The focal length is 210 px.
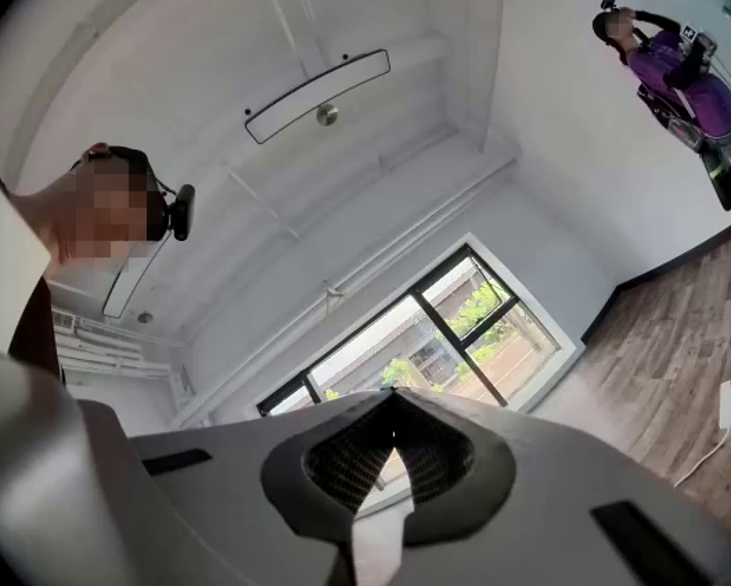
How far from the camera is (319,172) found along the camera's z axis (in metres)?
2.06

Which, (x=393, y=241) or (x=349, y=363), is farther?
(x=349, y=363)

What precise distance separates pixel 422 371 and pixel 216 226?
103.92 inches

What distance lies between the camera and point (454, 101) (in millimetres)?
1858

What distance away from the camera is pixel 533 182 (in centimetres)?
174.5

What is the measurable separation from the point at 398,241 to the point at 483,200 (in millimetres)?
1221

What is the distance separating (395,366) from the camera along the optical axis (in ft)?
7.21

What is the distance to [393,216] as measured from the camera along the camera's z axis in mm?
2141

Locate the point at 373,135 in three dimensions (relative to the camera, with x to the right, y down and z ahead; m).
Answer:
(0.042, -1.760, 1.993)

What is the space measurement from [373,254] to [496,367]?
175.6cm

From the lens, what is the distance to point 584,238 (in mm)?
1545

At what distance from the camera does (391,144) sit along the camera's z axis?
219.5 centimetres

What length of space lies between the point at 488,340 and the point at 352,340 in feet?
4.96

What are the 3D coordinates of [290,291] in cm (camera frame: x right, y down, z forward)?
(-82.1, -1.2, 224.0)

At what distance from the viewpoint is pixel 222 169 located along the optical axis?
154.0 cm

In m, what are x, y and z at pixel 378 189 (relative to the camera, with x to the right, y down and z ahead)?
(0.134, -1.219, 2.287)

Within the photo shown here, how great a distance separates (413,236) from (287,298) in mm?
1462

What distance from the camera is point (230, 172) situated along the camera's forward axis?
1.55 meters

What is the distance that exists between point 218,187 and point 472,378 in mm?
3137
